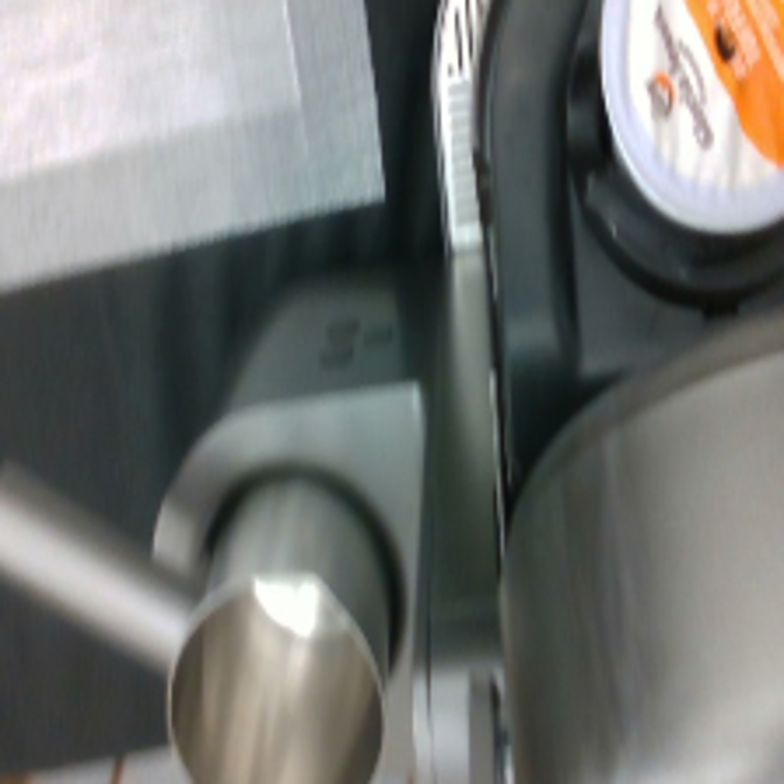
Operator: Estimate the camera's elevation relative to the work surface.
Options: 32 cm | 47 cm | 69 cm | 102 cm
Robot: 47 cm
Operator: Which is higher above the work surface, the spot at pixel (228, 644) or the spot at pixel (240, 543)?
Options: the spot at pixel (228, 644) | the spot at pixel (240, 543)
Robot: the spot at pixel (240, 543)
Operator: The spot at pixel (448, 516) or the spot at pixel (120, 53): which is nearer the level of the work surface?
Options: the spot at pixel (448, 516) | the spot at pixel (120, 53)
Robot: the spot at pixel (120, 53)
